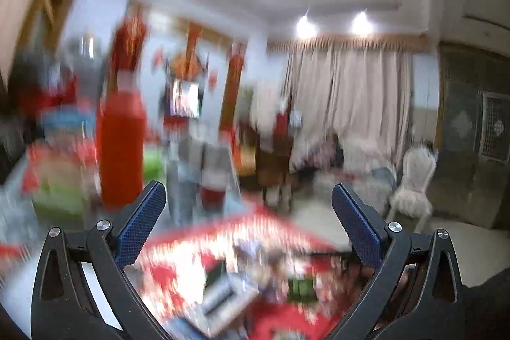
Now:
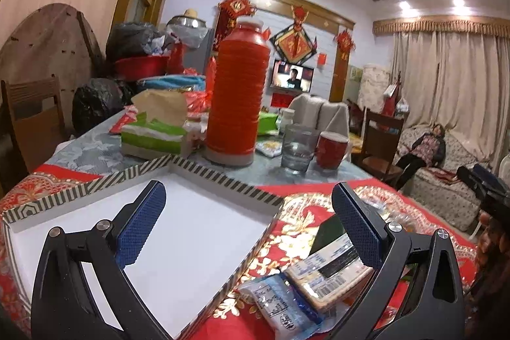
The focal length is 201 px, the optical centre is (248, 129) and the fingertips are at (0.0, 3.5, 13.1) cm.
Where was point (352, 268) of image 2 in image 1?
[233, 306]
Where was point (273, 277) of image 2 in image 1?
[179, 320]
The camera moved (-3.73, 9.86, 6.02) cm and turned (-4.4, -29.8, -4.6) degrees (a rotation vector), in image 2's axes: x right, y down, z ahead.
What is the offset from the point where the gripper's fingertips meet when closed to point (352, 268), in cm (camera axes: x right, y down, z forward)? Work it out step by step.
Match in image 1: (233, 306)
Lens distortion: too large to triangulate
Depth by eye ≈ 13.2 cm
Right of the camera ≈ 9.5 cm
Down from the camera ≈ 12.6 cm
Offset = (right, down, depth) − fingertips = (9.5, 12.6, 13.2) − (0.0, 3.5, 13.1) = (9.5, 9.1, 0.1) cm
If I closed now, would that point be between the fingertips? no
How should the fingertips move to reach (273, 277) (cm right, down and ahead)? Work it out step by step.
Match in image 1: (179, 320)
Lens distortion: too large to triangulate
Depth by eye ≈ 15.0 cm
Right of the camera ≈ 2.4 cm
Down from the camera ≈ 13.8 cm
Offset = (right, down, depth) − fingertips = (2.4, 13.8, 15.0) − (0.0, 3.5, 13.1) = (2.4, 10.3, 1.9) cm
If I closed now, would that point be between the fingertips? no
